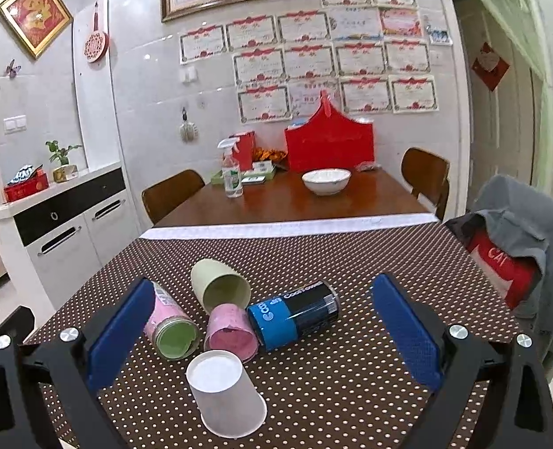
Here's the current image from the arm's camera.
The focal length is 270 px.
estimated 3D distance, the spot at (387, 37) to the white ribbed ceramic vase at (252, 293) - can't see any white ribbed ceramic vase
white paper cup pixel - (226, 393)
depth to the spot at (406, 287) - 417 mm
bottle pixel - (292, 316)
the spot at (471, 84) distance from lens - 1742 mm
small pink cup in frame - yep
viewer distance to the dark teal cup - can't see any dark teal cup
pale green cup visible - yep
